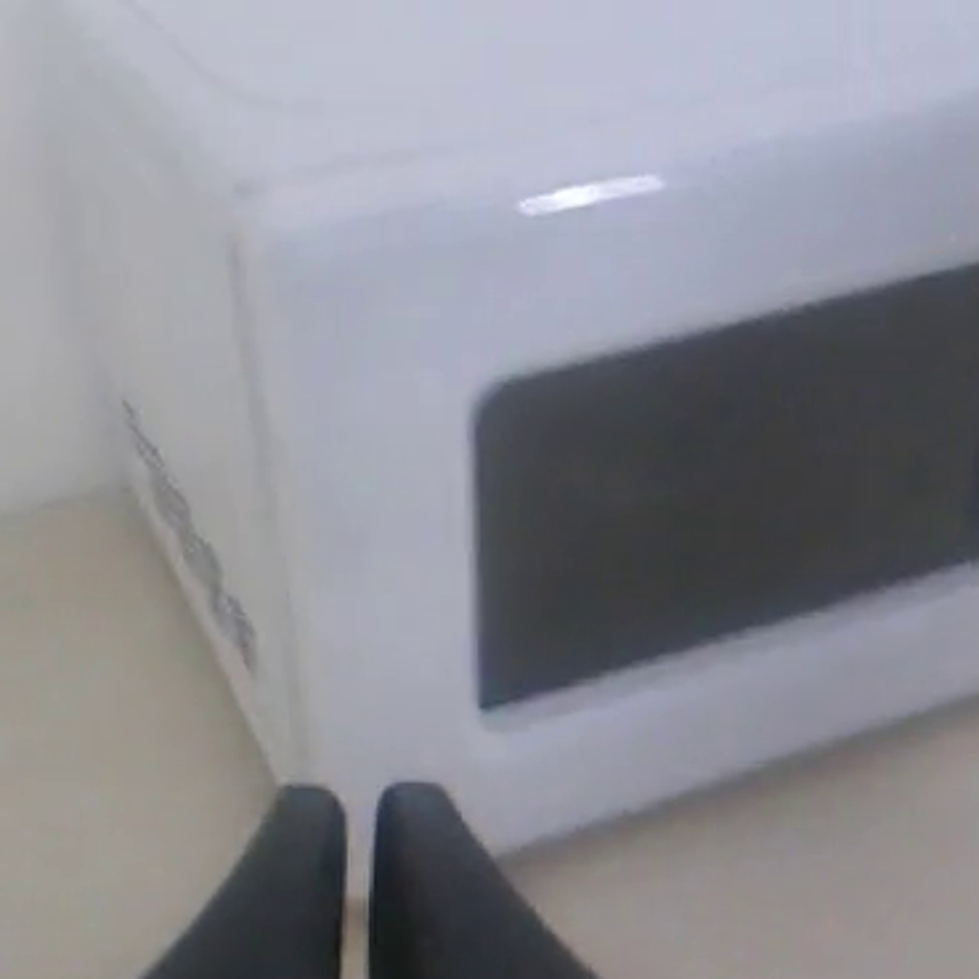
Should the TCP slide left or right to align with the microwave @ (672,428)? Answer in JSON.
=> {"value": "right"}
